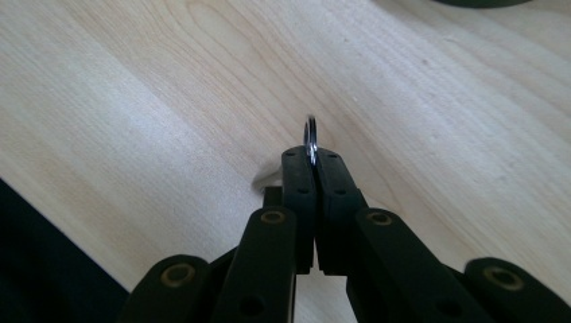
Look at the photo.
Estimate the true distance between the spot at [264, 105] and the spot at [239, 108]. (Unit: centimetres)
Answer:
1.3 cm
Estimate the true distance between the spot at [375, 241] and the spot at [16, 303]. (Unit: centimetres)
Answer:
22.2 cm
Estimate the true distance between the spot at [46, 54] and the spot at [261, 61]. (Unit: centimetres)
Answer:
11.4 cm
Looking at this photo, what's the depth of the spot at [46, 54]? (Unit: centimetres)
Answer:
15.3 cm
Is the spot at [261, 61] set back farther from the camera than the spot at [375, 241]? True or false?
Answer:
true
